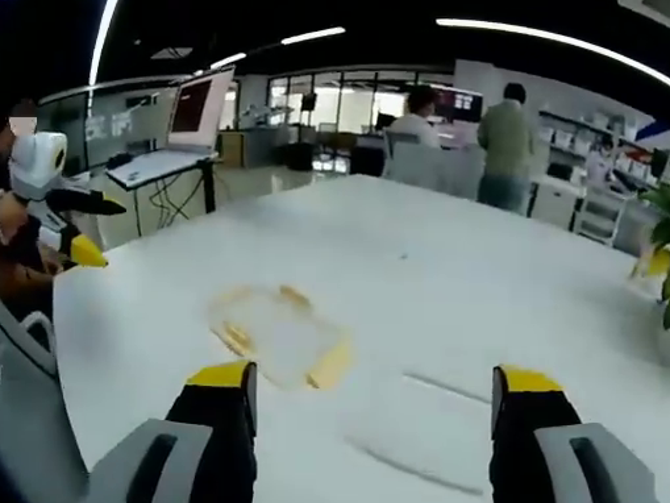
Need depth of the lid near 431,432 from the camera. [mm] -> About 210 mm.
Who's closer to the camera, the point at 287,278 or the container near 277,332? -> It looks like the container near 277,332 is nearer.
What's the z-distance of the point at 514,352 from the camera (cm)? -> Close to 29.3 cm.
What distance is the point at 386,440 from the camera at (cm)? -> 20.7 cm.
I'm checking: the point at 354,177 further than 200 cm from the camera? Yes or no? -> No
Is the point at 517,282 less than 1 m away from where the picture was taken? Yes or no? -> Yes
